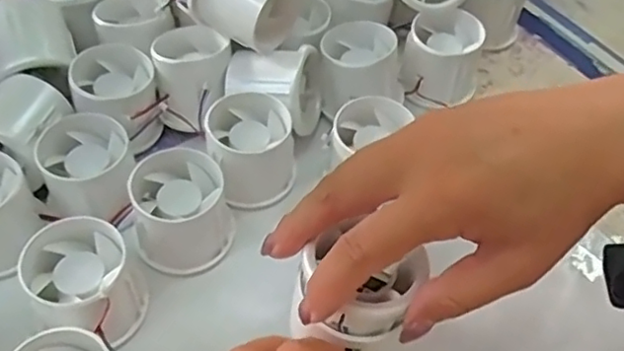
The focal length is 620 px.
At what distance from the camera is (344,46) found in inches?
16.63

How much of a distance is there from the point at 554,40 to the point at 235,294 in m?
0.338

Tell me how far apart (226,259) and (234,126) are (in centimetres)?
8.2

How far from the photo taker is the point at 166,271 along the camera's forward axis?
1.162ft

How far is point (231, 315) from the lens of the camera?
34.3 cm

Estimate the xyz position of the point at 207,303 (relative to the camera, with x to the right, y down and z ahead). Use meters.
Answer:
(-0.058, 0.072, 0.347)

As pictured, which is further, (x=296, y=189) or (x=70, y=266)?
(x=296, y=189)

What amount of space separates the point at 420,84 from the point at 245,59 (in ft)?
0.411

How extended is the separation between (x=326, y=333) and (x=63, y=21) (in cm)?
27.8

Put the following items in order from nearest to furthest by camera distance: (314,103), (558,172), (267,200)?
1. (558,172)
2. (267,200)
3. (314,103)

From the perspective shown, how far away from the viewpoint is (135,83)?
15.70 inches

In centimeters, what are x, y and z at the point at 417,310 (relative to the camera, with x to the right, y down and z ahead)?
(4.5, 5.8, 26.6)

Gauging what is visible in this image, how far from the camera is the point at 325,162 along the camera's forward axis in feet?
1.334

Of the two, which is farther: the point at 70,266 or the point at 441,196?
the point at 70,266

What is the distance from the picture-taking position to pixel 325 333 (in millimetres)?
280

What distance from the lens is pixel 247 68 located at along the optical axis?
0.393m

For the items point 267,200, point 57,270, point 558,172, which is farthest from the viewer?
point 267,200

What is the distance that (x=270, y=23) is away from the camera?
1.306 feet

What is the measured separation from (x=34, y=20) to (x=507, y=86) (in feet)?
1.102

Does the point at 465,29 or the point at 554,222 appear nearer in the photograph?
the point at 554,222

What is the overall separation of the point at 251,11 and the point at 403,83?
0.134 metres

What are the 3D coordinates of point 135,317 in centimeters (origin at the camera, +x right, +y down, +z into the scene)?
(-9.4, 7.6, 33.1)

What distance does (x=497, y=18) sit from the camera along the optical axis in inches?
18.59
